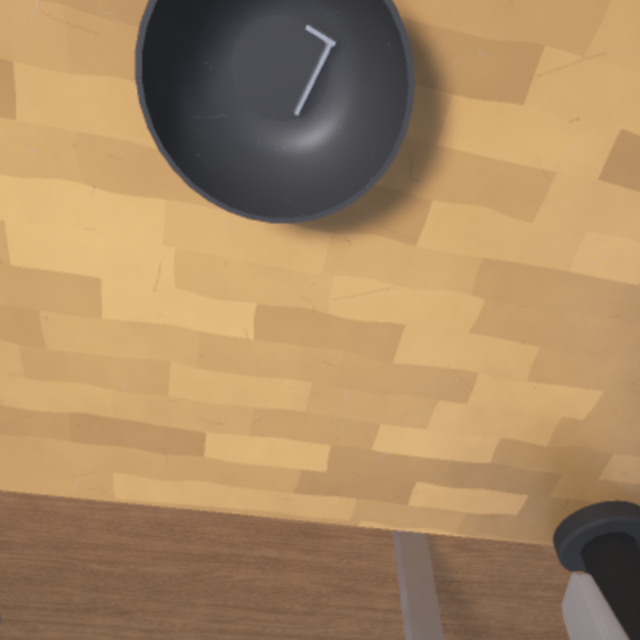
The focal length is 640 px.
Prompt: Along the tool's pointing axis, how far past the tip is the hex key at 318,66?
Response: 29.6 centimeters.

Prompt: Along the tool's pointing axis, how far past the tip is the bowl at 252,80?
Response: 30.0 centimeters.

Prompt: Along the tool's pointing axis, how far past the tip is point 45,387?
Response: 30.9 centimeters.

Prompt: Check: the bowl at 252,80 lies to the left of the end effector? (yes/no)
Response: Yes.

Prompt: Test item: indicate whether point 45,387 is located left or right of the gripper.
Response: Left.

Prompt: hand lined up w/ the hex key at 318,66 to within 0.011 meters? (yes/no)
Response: No.

